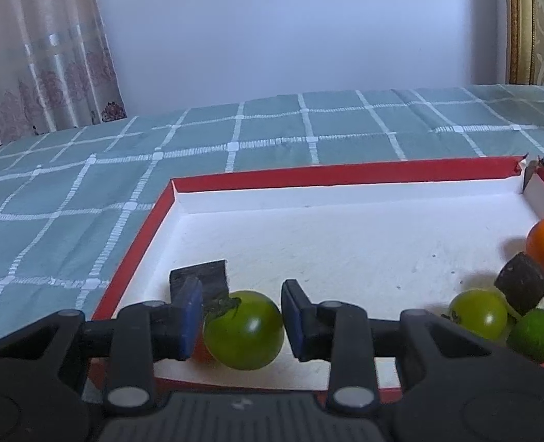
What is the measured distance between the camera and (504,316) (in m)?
0.172

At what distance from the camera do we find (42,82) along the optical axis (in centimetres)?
95.3

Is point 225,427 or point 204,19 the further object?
point 204,19

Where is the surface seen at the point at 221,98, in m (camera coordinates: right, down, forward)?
(-0.151, -0.372, 1.122)

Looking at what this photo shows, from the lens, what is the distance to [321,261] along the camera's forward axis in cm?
25.9

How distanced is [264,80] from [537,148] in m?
0.841

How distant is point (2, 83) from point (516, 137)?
1.092m

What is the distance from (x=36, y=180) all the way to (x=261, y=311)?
16.18 inches

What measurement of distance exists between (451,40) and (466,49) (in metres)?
0.051

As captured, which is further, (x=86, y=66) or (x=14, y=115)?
(x=86, y=66)

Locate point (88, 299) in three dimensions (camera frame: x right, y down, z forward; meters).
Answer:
(-0.129, 0.058, 0.248)

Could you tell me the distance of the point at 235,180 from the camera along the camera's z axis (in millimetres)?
313

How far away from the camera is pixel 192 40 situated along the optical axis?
1.037m

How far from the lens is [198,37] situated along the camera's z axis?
3.371 feet

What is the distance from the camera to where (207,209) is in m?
0.320

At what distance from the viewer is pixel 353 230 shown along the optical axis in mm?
281

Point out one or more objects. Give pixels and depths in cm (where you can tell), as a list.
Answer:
- dark cylinder (526, 283): 18.0 cm
- green tomato (243, 330): 14.1 cm
- small red tomato (202, 352)

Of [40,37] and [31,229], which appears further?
[40,37]
